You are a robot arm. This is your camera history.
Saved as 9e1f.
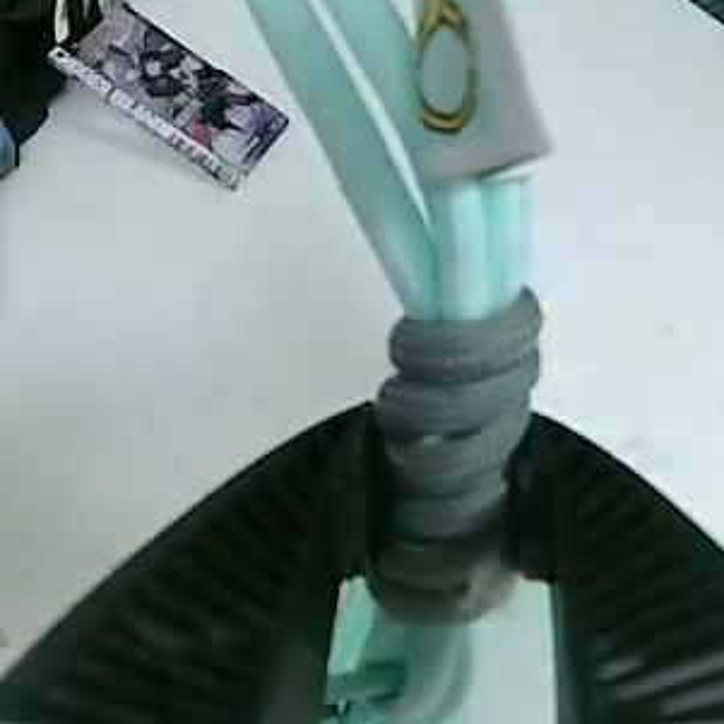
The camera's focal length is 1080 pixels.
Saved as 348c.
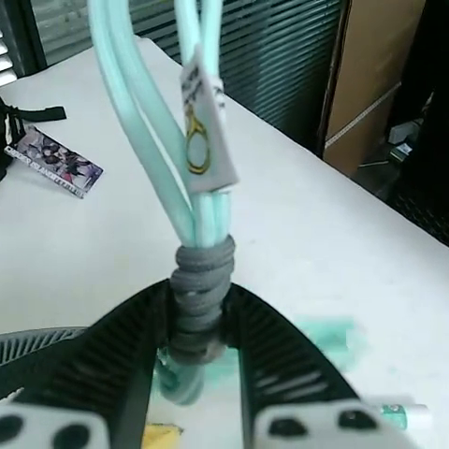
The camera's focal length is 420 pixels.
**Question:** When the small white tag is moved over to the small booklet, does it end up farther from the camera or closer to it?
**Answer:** farther

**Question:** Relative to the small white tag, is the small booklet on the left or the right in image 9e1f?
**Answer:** left

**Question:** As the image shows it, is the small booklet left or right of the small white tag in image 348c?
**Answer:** left

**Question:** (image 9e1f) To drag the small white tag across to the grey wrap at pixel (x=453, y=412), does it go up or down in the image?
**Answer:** down

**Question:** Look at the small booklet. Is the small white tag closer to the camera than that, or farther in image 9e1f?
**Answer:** closer

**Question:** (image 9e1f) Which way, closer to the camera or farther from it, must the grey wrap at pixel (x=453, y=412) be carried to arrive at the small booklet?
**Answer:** farther

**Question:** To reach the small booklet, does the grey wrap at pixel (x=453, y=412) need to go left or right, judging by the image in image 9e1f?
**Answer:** left

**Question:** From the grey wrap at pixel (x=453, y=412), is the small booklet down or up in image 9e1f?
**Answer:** up

